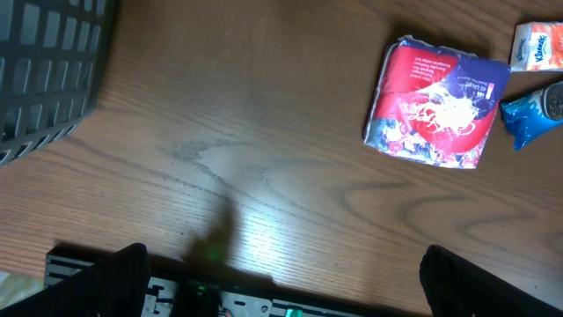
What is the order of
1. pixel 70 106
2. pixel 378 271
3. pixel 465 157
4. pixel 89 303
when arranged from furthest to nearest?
pixel 378 271
pixel 465 157
pixel 70 106
pixel 89 303

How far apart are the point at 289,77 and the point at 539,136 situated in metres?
0.353

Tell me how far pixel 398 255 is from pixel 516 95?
10.56 inches

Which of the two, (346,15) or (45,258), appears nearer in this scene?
(346,15)

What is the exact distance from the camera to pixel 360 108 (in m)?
0.360

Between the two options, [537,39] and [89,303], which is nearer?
[89,303]

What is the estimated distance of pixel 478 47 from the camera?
352mm

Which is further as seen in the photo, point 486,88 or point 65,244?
point 65,244

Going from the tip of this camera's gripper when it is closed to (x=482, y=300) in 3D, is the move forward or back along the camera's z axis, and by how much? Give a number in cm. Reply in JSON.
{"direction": "back", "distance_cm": 2.7}

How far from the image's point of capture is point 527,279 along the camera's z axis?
44.8 cm

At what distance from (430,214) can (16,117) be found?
463mm

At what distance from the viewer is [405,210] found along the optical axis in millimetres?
400

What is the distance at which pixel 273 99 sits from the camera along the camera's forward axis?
13.74 inches

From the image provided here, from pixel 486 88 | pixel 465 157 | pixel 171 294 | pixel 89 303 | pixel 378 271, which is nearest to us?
pixel 89 303

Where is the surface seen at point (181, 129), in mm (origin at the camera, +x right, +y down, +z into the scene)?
(-125, -36, 350)

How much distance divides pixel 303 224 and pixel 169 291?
197mm

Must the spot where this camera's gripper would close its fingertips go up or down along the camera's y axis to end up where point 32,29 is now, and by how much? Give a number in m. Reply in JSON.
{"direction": "up", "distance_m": 0.122}

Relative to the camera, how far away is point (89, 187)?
0.358 m

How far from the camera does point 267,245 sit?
397mm

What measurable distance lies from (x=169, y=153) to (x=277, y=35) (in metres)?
0.194

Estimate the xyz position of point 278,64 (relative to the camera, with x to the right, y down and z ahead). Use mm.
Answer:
(-6, -112, 339)

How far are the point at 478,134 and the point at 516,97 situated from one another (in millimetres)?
115

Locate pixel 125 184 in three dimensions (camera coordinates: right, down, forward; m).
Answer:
(-0.201, 0.032, 0.361)

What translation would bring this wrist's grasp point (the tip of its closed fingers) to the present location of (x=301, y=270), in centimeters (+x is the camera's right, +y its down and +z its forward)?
(2.7, 12.7, 31.6)

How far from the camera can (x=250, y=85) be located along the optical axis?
34.3 centimetres

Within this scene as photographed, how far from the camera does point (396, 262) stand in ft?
1.382

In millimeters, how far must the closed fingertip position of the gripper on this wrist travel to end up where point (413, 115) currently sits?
269
